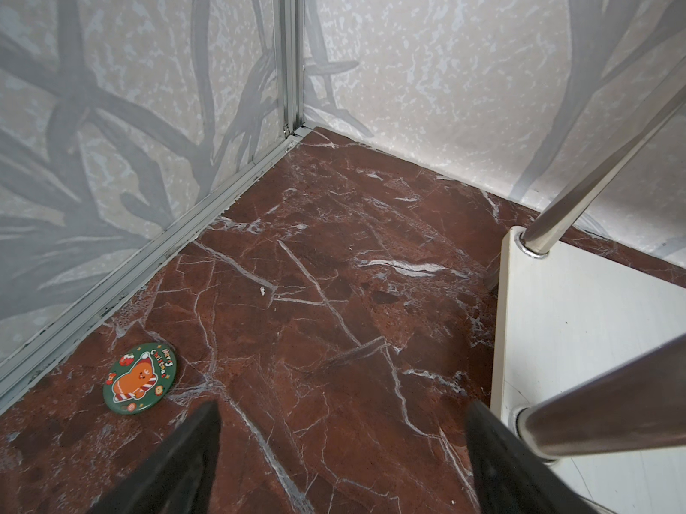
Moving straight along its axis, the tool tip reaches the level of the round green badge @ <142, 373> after 0.10 meters.
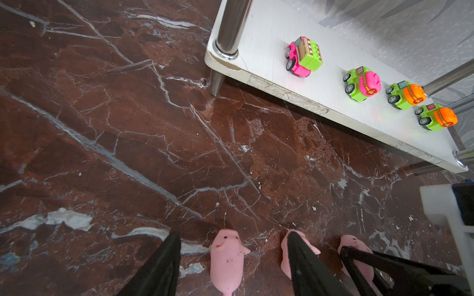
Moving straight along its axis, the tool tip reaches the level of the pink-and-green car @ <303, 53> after 0.16 meters.
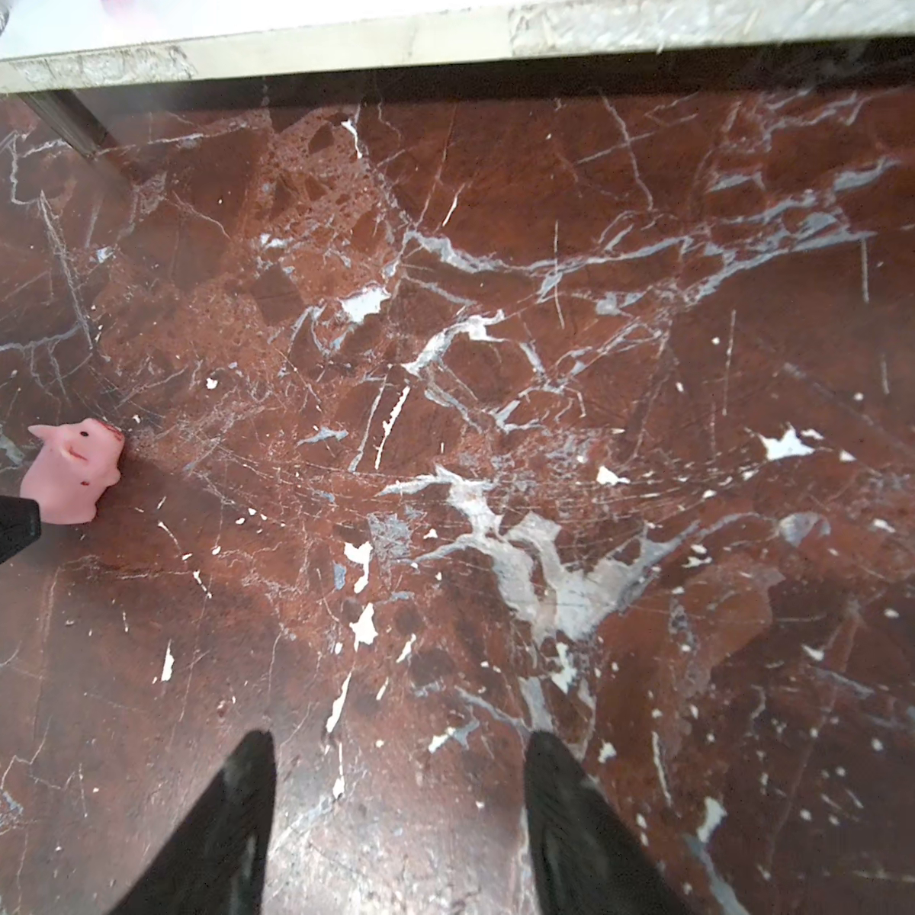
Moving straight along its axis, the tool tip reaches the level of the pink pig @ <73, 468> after 0.13 meters.
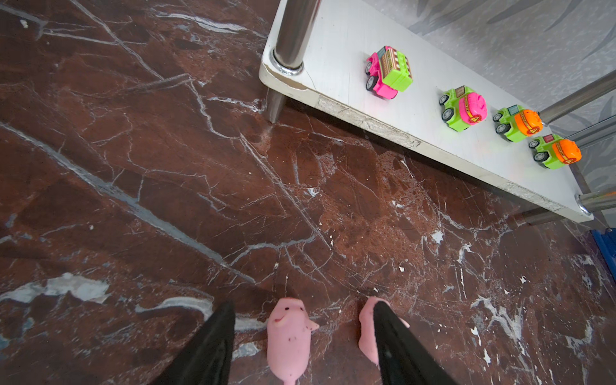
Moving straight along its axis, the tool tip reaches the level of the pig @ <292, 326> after 0.03 meters.
